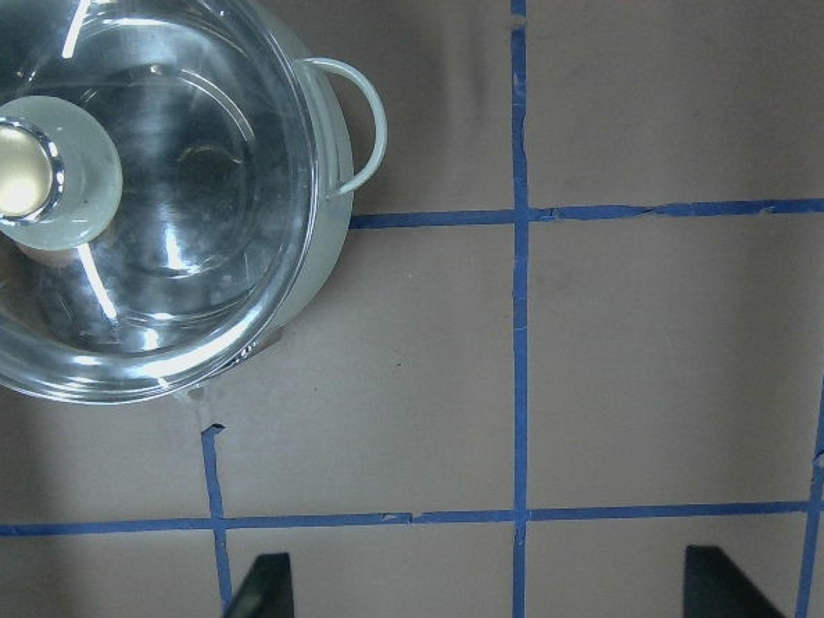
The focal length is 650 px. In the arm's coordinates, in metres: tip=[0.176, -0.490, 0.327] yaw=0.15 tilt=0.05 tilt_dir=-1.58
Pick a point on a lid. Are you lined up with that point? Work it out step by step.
Lid: pixel (153, 158)
Spot straight below the gripper: (455, 339)
Gap right in the image ≈ -0.197 m
Gap up in the image ≈ 0.133 m
Image right, in the arm's axes = (cos(yaw), sin(yaw)) = (cos(0.15), sin(0.15)) = (0.989, 0.149)
Image up, in the arm's axes = (-sin(yaw), cos(yaw)) = (-0.149, 0.989)
Move = gap right × image right + gap up × image up = -0.197 × (0.989, 0.149) + 0.133 × (-0.149, 0.989) = (-0.215, 0.102) m
Target = tip + move = (0.176, -0.490) + (-0.215, 0.102) = (-0.039, -0.388) m
Distance to move = √((-0.215)² + 0.102²) = 0.238 m
Lined up (within 0.02 m)? 0.238 ≥ 0.02, so no
